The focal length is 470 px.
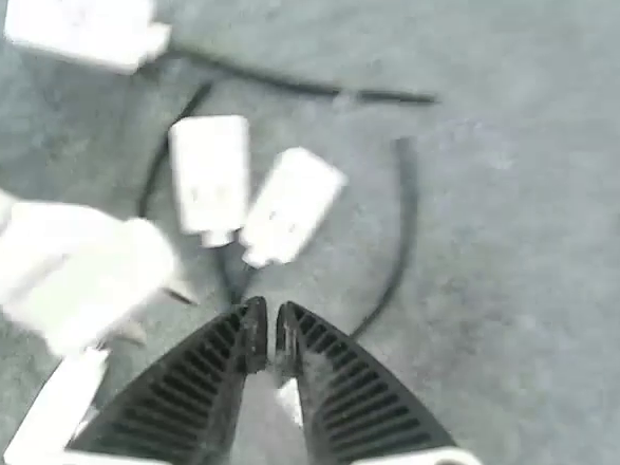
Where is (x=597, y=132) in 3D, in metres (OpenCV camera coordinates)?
(0.167, -0.058, 0.279)

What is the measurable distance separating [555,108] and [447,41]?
0.08 m

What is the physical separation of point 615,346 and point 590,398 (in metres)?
0.04

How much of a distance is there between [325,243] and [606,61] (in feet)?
0.63

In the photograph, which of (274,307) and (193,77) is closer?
(193,77)

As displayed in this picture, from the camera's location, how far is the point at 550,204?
28.0 cm

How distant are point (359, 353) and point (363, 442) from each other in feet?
0.08

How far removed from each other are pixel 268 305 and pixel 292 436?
77 mm

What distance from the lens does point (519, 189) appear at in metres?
0.27

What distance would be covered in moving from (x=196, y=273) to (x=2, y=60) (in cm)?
12.3

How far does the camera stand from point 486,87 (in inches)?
10.09

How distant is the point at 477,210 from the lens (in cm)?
26.9

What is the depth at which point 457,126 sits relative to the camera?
0.26 metres

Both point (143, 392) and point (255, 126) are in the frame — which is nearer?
point (143, 392)

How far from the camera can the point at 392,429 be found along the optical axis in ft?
0.28

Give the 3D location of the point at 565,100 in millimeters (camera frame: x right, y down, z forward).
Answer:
(143, -74, 269)

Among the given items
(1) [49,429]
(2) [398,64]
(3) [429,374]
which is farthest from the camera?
(3) [429,374]

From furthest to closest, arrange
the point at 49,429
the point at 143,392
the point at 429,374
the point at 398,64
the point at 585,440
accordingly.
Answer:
1. the point at 585,440
2. the point at 429,374
3. the point at 398,64
4. the point at 49,429
5. the point at 143,392

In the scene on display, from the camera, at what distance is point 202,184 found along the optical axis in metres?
0.21

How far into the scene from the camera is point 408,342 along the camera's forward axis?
10.69 inches

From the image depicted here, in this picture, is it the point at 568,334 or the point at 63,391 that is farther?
the point at 568,334

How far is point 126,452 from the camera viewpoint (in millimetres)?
78

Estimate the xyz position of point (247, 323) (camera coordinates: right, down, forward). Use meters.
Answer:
(-0.015, 0.022, 0.116)
